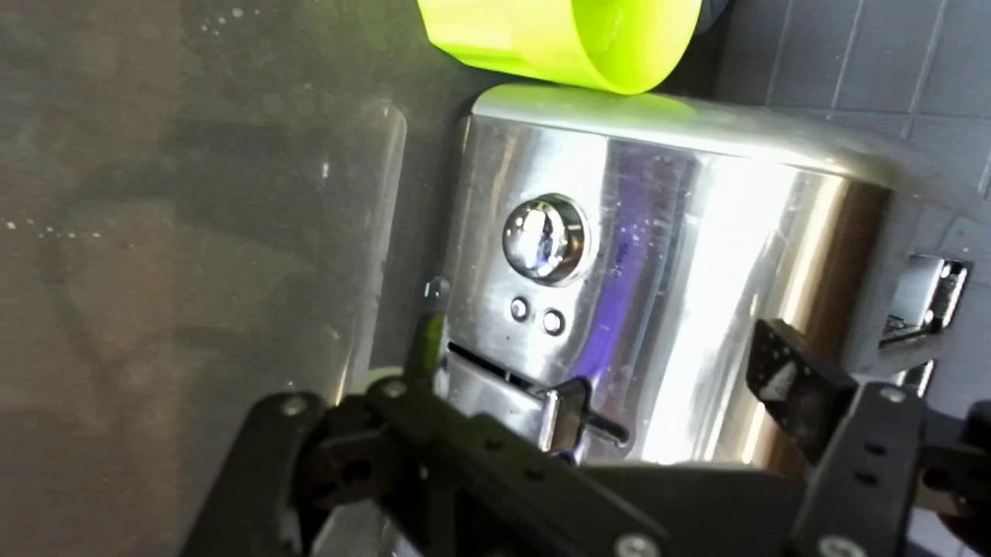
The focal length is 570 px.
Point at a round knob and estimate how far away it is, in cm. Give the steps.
Position in the image: (545, 230)
Endpoints: (543, 196), (543, 281)
Span in pixels = 281 - 196 = 85 px
Real span ≈ 3.5 cm
Depth = focal length * real span / span in pixels = 570 * 3.5 / 85 = 23.5 cm
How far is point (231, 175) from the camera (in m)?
0.252
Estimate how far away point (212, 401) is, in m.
0.275
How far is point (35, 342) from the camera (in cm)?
22.2
